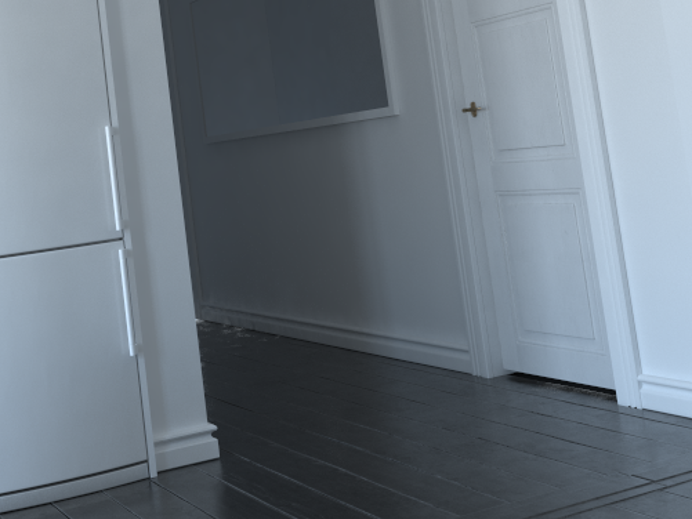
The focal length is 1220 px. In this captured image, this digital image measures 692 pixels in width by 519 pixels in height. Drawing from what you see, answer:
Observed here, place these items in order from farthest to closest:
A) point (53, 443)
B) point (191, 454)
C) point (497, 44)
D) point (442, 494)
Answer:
point (497, 44) → point (191, 454) → point (53, 443) → point (442, 494)

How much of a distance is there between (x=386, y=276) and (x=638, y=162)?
192cm

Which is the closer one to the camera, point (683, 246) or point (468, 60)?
point (683, 246)

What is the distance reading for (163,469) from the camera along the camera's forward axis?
14.5ft

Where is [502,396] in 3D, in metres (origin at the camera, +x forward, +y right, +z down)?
(5.02, 0.60, 0.52)

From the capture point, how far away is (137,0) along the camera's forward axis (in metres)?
4.33

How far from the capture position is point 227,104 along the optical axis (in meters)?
7.38

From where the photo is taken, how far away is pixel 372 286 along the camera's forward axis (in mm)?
6192

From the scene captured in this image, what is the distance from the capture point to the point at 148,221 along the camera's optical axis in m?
4.38

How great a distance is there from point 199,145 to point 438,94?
292 centimetres

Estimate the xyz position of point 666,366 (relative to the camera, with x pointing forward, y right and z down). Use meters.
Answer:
(4.46, 1.09, 0.35)

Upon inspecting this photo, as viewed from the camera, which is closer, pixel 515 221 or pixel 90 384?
pixel 90 384

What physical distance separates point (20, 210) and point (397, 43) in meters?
2.21

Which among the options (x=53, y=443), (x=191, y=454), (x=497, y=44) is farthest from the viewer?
(x=497, y=44)

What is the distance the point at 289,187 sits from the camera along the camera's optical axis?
6.84m

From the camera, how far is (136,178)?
171 inches

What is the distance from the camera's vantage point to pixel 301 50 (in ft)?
21.0

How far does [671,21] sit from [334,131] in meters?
2.67

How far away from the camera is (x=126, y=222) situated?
4.27 meters

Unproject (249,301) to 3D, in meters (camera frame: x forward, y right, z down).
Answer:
(7.57, -0.59, 0.25)

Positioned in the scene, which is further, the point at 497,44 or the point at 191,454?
the point at 497,44

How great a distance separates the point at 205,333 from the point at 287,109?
66.2 inches

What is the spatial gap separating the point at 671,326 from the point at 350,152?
7.23 ft
